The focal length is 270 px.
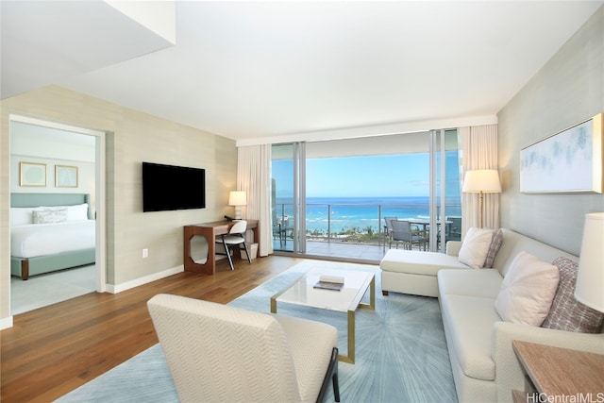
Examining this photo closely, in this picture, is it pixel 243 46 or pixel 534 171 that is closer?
pixel 243 46

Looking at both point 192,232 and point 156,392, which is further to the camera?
point 192,232

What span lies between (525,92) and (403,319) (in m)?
2.67

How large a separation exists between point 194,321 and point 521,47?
9.60 ft

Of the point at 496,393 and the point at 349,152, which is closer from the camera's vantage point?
the point at 496,393

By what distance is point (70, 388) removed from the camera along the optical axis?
1.70m

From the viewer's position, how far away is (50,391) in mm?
1681

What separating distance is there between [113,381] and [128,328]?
78 cm

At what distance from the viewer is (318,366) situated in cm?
133

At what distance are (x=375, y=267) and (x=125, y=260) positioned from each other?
142 inches

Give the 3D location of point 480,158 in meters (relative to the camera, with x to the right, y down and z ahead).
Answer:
(2.61, -0.63, 3.95)

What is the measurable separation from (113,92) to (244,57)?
1.76 meters

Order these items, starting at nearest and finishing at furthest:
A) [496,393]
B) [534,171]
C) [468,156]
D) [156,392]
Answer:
[496,393] → [156,392] → [534,171] → [468,156]

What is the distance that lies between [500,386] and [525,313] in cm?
41

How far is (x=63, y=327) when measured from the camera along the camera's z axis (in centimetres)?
249

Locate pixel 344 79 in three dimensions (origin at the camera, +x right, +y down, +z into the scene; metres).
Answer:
(0.43, -1.21, 2.69)

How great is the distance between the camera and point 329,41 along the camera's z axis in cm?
202

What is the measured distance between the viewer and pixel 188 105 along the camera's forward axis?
3.42 metres

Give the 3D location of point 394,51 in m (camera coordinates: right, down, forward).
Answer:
(0.74, -1.20, 2.16)

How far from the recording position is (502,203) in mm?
3734

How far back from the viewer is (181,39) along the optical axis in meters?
1.96

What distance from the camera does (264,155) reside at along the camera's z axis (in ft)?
17.6

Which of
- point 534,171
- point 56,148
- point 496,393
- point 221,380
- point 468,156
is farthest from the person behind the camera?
point 56,148
